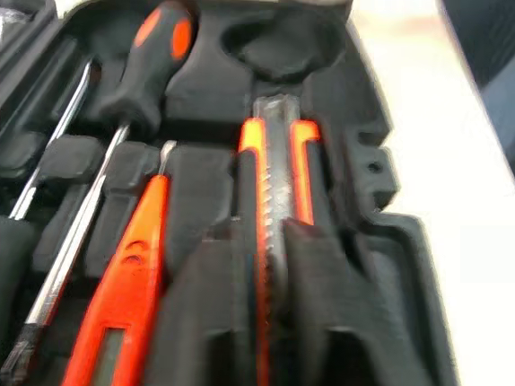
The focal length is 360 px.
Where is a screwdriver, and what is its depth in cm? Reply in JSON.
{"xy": [106, 367], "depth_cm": 8.0}
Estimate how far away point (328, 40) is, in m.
0.168
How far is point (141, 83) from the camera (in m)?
0.135
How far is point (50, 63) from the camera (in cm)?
14.7
